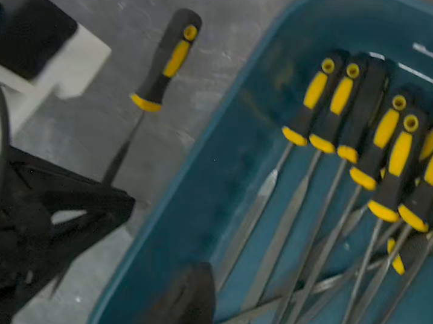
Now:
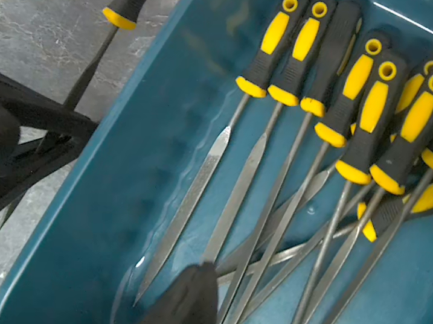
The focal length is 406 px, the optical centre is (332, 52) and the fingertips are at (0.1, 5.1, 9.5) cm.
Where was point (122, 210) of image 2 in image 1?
[186, 244]
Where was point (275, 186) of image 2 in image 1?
[315, 222]
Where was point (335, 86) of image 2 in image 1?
[366, 136]
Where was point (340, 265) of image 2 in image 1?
[372, 294]
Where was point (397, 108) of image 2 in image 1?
[420, 155]
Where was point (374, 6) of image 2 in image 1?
[399, 68]
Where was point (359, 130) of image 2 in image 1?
[388, 174]
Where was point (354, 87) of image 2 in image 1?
[383, 137]
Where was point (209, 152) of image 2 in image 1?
[259, 192]
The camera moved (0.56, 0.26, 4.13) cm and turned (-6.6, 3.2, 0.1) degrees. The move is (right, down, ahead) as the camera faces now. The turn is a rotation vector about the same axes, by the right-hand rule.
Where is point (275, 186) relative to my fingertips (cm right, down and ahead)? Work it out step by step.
In image 1: (315, 222)
Lens distortion: small
Corrected for the turn = (315, 222) rotated by (6.6, -3.2, -0.1) degrees = (294, 170)
Disparity in x = 294 - 275 = 19 px
Pixels from centre = 294 - 332 = -38 px
Depth = (focal length * move right - pixels from centre * move ahead) / disparity = (406 * 0.56 - (-38) * 4.13) / 19 = (227.36 - (-156.94)) / 19 = 384.3 / 19 = 20.2 cm
Right of the camera: about -2.9 cm
Down from the camera: about 6.2 cm
From the fingertips = (right, down, depth) - fingertips = (-2.9, 6.2, 20.2) - (0.1, 5.1, 9.5) = (-3.0, 1.1, 10.7) cm
If I closed now, would that point be between the fingertips? no
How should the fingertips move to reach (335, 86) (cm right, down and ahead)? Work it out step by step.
In image 1: (366, 136)
Lens distortion: small
Corrected for the turn = (366, 136) rotated by (6.6, -3.2, -0.1) degrees = (343, 88)
Disparity in x = 343 - 335 = 8 px, too small to triangulate
Depth by eye: about 21.6 cm
Right of the camera = (x - centre x) * depth / focal length = (335 - 332) * 21.6 / 406 = 0.2 cm
Down from the camera = (y - centre y) * depth / focal length = (86 - 52) * 21.6 / 406 = 1.8 cm
From the fingertips = (right, down, depth) - fingertips = (0.2, 1.8, 21.6) - (0.1, 5.1, 9.5) = (0.1, -3.3, 12.1) cm
If I closed now, would that point be between the fingertips? no
